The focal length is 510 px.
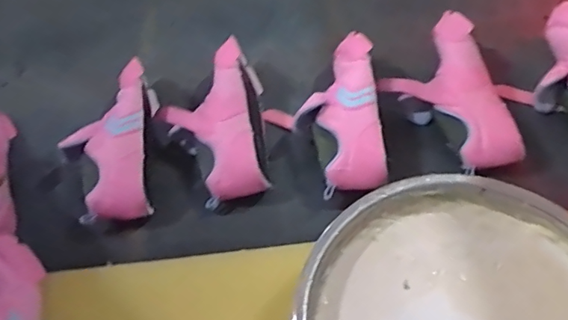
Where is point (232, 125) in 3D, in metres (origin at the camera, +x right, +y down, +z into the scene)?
(-0.073, -0.049, 0.724)

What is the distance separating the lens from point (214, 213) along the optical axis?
0.726m

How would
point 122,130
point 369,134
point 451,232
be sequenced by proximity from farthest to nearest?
point 122,130, point 369,134, point 451,232

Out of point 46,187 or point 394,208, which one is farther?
point 46,187

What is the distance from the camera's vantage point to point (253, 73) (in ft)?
2.825

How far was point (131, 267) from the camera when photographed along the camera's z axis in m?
0.637

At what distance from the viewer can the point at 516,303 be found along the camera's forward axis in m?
0.526

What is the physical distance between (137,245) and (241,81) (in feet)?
0.922

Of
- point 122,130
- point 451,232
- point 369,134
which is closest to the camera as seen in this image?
point 451,232

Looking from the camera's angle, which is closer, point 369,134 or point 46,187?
point 369,134

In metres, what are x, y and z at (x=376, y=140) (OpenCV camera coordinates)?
(0.123, -0.026, 0.676)

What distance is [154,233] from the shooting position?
2.346ft

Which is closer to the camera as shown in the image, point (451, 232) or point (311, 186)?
point (451, 232)

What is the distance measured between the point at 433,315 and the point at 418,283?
0.035 m

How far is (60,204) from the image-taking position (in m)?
0.747

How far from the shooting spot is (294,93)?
860mm

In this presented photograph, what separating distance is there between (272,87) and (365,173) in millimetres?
274

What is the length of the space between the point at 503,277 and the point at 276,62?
0.536 metres

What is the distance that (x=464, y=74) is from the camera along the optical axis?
77.0 cm

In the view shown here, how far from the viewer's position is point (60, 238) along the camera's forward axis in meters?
0.711

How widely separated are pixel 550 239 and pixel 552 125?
1.012 ft

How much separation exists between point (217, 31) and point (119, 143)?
12.44 inches

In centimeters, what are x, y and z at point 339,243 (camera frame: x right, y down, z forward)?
(6.1, 9.1, 55.8)
